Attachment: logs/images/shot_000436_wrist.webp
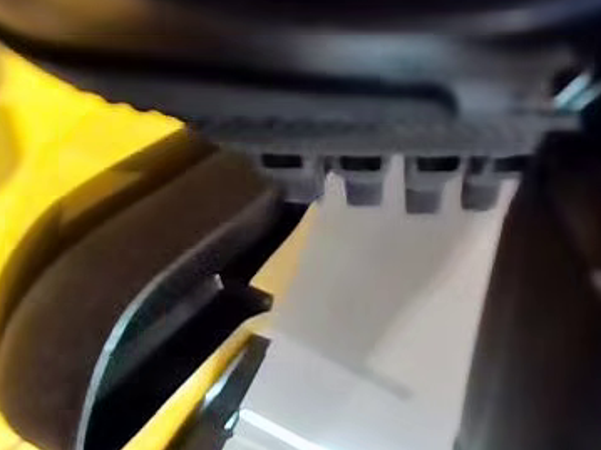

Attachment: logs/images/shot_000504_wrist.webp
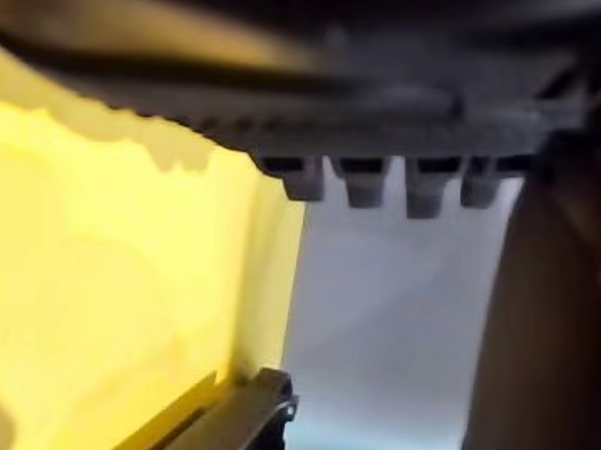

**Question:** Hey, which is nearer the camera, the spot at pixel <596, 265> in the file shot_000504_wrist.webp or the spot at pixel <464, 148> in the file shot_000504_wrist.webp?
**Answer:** the spot at pixel <596, 265> in the file shot_000504_wrist.webp

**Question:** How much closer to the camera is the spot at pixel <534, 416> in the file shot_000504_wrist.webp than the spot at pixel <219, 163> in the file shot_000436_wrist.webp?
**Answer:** 15.9 cm

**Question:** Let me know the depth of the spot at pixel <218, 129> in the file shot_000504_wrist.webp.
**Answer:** approximately 7.6 cm

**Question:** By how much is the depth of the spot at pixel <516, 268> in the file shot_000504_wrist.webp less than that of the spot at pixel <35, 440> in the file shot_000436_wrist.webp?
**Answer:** 13.4 cm

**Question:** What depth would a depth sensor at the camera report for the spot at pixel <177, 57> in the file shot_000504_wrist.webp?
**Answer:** approximately 5.6 cm

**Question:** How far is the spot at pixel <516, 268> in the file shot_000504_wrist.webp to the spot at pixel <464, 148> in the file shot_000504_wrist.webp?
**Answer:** approximately 2.1 cm

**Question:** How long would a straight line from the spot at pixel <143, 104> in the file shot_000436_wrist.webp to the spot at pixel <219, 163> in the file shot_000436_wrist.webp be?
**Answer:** approximately 14.1 cm

